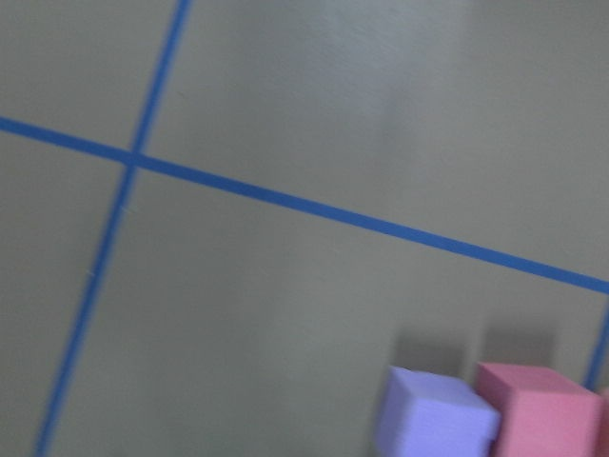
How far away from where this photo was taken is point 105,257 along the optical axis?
1.093 ft

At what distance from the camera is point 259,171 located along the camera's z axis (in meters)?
0.338

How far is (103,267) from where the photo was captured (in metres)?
0.333

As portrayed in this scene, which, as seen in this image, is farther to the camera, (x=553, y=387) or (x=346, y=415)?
(x=346, y=415)

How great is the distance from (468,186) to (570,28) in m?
0.151

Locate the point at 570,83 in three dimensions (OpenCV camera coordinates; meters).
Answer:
(0.212, -0.115, 0.350)

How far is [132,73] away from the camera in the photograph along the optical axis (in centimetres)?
33.2

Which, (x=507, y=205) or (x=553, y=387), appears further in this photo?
(x=507, y=205)

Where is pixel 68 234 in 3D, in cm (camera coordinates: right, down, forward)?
(-17.8, 0.6, 33.1)

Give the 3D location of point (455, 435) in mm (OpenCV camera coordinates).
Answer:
(101, 140, 294)

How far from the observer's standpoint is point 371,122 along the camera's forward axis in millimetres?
342

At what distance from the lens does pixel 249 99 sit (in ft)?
1.105

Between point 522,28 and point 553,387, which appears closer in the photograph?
point 553,387

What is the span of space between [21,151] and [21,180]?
0.021 metres

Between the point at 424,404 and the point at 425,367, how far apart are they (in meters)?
0.059

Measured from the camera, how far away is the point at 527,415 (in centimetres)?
29.6

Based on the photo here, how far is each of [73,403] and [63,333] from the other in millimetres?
54

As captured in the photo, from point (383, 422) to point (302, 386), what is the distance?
6.7cm

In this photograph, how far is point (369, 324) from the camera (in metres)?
0.345

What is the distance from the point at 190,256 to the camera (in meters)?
0.336

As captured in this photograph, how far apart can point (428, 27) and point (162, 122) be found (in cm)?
21.9
